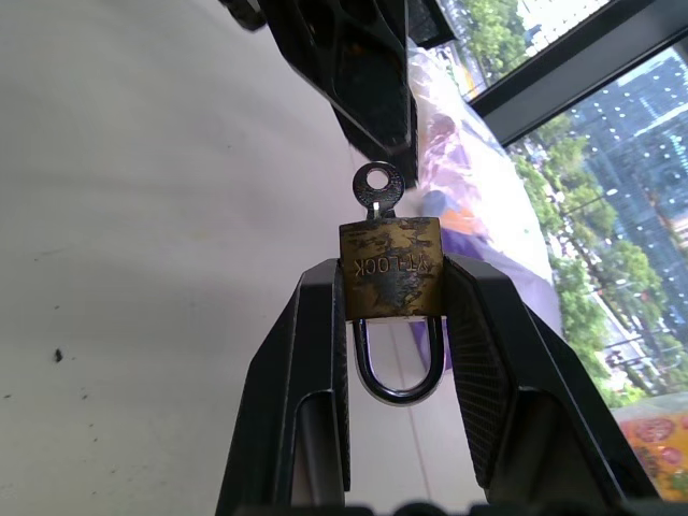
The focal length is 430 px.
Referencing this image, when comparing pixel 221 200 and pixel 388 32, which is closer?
pixel 388 32

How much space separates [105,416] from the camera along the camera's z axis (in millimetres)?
165

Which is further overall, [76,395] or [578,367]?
[76,395]

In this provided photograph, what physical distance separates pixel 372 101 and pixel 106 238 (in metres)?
0.158

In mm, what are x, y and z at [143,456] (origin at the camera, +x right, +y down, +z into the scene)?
(-78, 79, 167)

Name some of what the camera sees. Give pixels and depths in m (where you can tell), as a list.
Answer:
- silvery shackle [398,360]
- padlock [392,270]: 0.096 m
- key [378,190]: 0.112 m

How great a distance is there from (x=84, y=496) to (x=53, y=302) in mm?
75

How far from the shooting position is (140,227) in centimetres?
21.9

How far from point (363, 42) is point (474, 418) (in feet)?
0.280

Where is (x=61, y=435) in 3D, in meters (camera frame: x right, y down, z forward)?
(-0.100, 0.065, 0.152)

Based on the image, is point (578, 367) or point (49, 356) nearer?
point (578, 367)

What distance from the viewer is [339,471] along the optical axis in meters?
0.068

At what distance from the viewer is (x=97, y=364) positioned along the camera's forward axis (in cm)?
17.1

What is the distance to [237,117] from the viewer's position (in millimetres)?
332

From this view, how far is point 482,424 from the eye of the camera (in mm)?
71

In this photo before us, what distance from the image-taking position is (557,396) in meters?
0.060

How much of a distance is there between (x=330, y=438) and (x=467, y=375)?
0.029 meters

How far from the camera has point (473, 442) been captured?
0.251 ft
